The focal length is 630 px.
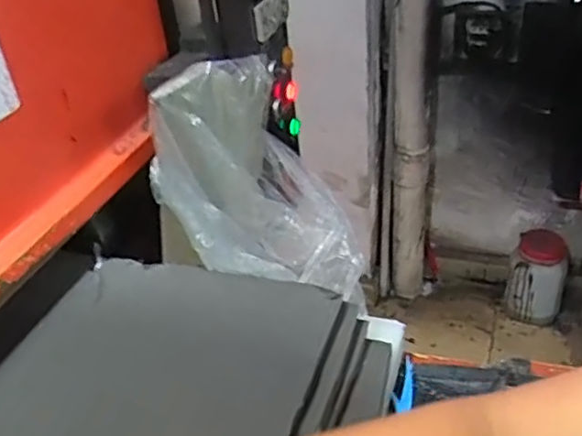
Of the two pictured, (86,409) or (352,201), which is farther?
(352,201)

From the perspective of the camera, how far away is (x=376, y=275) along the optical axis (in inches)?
83.39

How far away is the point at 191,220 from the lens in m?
0.692

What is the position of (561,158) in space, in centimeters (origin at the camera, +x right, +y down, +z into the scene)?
(82.0, -18.2, 186.3)

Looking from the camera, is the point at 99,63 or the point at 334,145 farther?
the point at 334,145

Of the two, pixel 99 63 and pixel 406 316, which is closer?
pixel 99 63

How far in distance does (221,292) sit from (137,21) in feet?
1.061

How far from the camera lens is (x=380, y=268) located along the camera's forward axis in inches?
82.98

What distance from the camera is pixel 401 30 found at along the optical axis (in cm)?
156.2

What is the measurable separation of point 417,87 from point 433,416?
58.39 inches

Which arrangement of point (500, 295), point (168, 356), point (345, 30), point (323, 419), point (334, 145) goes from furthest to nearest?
point (500, 295) > point (334, 145) > point (345, 30) > point (168, 356) > point (323, 419)

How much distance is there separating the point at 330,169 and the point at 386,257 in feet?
1.324

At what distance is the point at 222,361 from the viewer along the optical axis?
2.013ft

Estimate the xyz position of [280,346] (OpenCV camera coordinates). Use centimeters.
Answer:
(-1.0, 12.3, 60.4)

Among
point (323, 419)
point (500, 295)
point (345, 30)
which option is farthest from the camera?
point (500, 295)

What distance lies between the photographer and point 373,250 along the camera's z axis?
2.075 m

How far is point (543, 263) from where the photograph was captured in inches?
73.65

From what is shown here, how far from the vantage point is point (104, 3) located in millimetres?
650

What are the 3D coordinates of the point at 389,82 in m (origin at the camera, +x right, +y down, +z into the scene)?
(0.270, -0.372, 1.715)

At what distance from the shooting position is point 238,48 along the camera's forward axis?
2.703 ft

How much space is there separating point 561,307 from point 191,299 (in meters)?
1.671

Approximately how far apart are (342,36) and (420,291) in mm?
1007

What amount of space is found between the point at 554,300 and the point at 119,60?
5.478 ft
